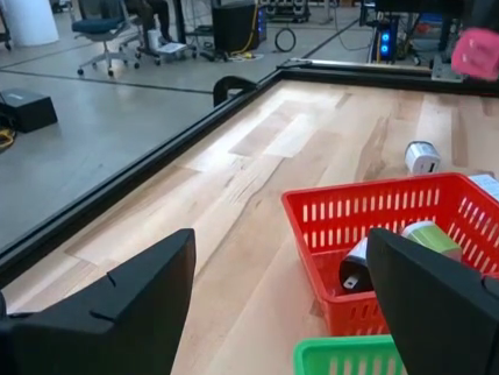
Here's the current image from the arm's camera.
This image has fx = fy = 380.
Estimate the straight-line distance from the gripper tips to the red basket at (333, 212). [inches] 8
